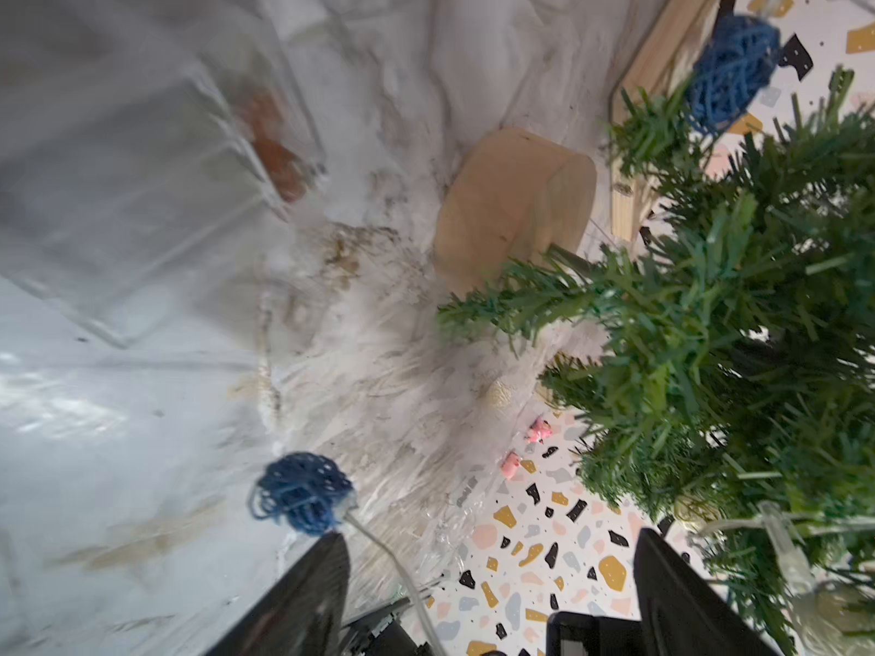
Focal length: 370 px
<question>side-to-side offset of the blue woven ball seen at (741, 54) from fingertips
Use inches.</question>
<answer>right by 3.2 in</answer>
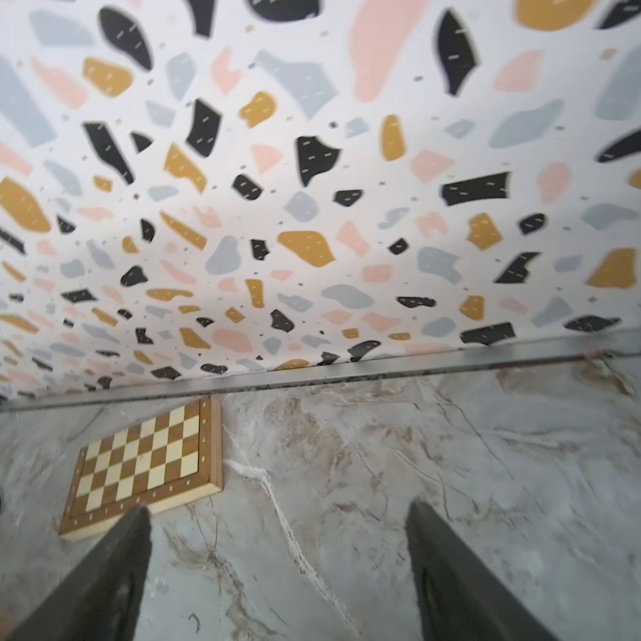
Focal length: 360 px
<question>side-to-side offset of the chessboard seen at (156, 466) from fingertips
Use inches.</question>
<answer>left by 6.7 in</answer>
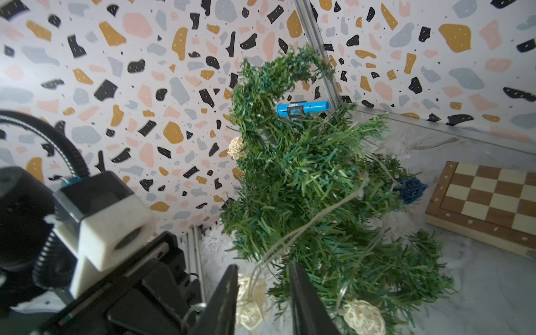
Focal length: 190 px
<question>side-to-side offset of the chessboard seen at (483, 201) from fingertips
Use inches.</question>
<answer>right by 13.8 in</answer>
